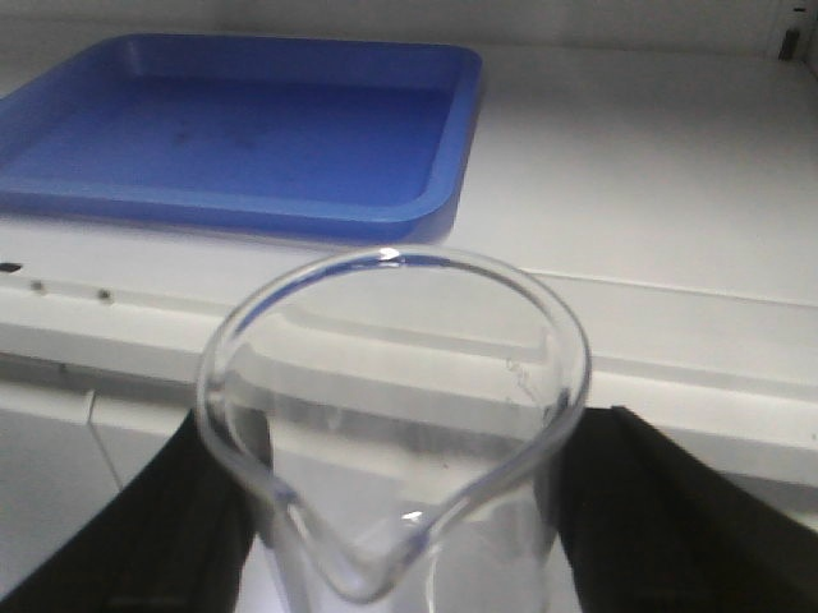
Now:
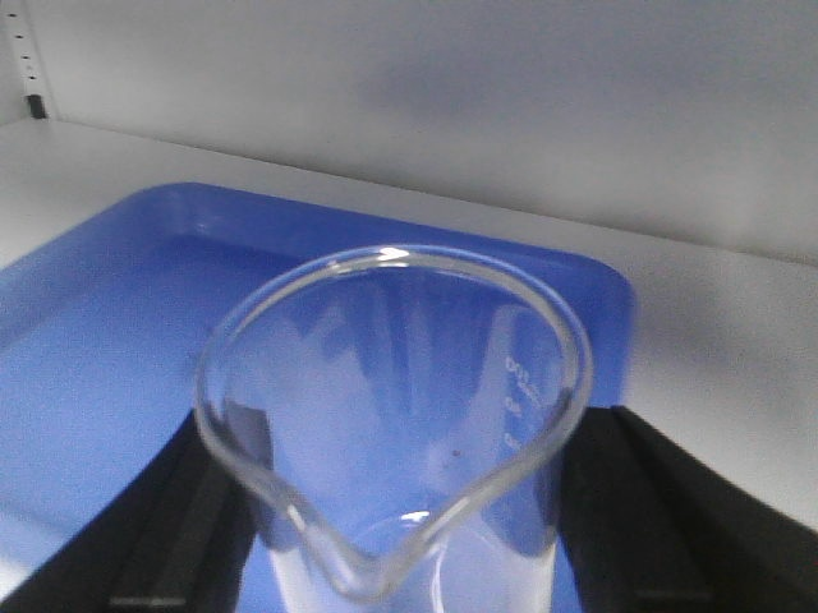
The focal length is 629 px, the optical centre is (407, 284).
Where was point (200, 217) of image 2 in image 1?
[149, 60]
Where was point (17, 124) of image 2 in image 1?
out of view
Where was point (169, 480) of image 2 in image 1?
on the gripper
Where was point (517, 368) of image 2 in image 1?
moved
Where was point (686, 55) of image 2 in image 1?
out of view
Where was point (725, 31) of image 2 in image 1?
out of view
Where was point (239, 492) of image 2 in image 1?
on the gripper
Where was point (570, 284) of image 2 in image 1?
[439, 65]
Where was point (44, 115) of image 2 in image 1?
out of view
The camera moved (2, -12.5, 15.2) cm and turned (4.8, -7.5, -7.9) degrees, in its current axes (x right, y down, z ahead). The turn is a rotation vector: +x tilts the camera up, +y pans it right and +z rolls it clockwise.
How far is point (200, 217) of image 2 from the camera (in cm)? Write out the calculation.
Match in image 1: (149, 60)
Lens distortion: small
Without the rotation = (149, 60) rotated by (-4.8, 7.5, 7.9) degrees = (273, 100)
Disparity in y = 100 − 217 = -117 px
Pixels from centre = 100 − 284 = -184 px
Depth = (focal length × move down − pixels from centre × move ahead) / disparity = (629 × (-12.5) − (-184) × 15.2) / (-117) = (-7862.5 − (-2796.8)) / (-117) = -5065.7 / (-117) = 43.3 cm
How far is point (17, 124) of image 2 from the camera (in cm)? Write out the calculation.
Match in image 1: out of view, so can't triangulate
Estimated depth ≈ 63.8 cm
